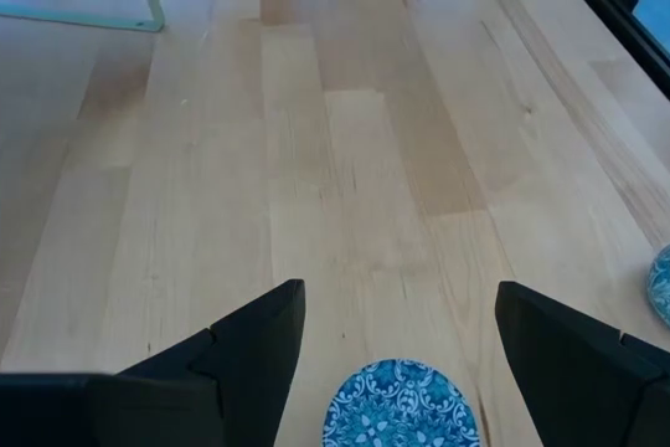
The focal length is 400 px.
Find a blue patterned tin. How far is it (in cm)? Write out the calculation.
Pixel: (396, 404)
Opposite edges: (330, 402), (467, 402)
Apparent size = 467 - 330 = 137 px
True size ≈ 5.7 cm
Depth = focal length · true size / apparent size = 400 · 5.7 / 137 = 16.6 cm
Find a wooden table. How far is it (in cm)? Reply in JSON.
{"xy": [335, 186], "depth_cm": 27.7}
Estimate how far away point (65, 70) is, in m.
0.338
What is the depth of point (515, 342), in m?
0.095
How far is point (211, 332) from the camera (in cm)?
7.3
